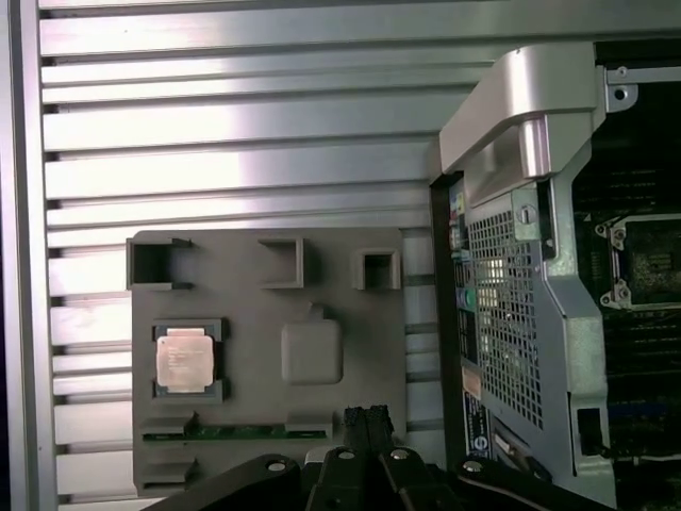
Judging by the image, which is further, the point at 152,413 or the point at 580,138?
the point at 152,413

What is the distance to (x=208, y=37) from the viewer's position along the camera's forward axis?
0.349 m

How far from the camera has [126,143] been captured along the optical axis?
345 millimetres

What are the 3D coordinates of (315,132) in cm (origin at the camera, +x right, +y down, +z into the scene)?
(-1.9, -10.5, 34.9)

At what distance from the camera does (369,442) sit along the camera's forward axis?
133 millimetres

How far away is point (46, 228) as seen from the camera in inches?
13.53

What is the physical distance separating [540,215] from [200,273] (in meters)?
0.252

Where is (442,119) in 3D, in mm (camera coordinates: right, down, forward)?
(86, -117, 351)

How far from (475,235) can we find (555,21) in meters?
0.221

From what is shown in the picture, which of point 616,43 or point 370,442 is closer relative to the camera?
point 370,442

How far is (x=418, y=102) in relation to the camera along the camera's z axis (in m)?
0.351

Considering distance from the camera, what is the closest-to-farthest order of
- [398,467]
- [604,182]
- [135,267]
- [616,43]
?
[398,467] → [616,43] → [135,267] → [604,182]

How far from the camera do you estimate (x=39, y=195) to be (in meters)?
0.343

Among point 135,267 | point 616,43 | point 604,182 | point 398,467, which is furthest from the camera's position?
point 604,182

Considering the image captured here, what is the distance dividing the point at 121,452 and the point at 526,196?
352 millimetres

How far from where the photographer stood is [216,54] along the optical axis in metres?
0.351

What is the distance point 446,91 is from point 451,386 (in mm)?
242

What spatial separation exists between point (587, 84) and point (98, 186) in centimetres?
34.7

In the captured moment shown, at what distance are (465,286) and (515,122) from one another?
0.143m

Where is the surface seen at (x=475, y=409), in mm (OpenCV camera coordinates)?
(106, 116, 327)

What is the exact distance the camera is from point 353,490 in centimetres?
9.4

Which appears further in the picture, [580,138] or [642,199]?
[642,199]

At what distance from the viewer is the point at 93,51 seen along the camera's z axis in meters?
0.347
